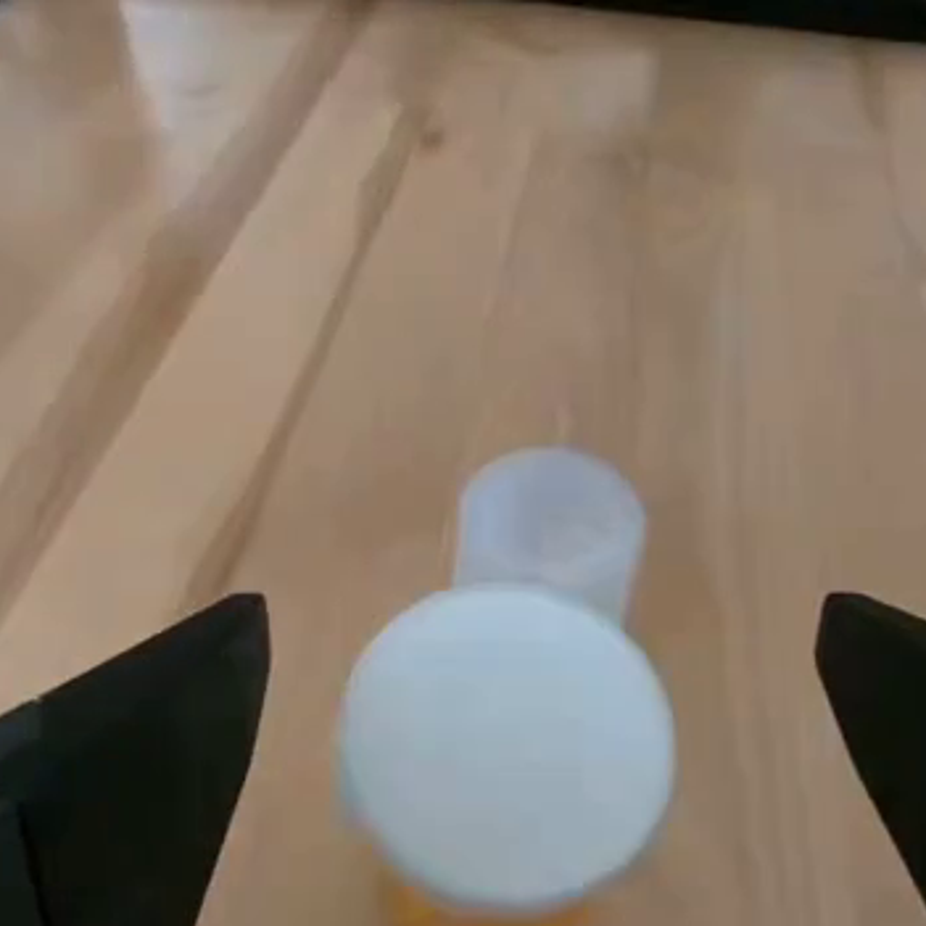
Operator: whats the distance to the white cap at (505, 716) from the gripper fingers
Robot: 14 mm.
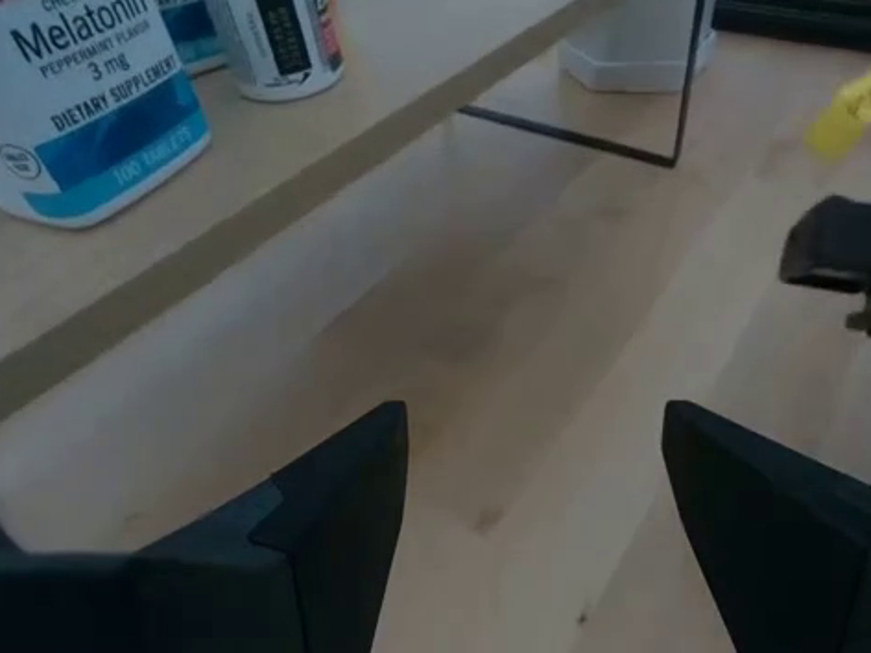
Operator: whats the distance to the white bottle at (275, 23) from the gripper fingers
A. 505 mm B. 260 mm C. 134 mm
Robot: C
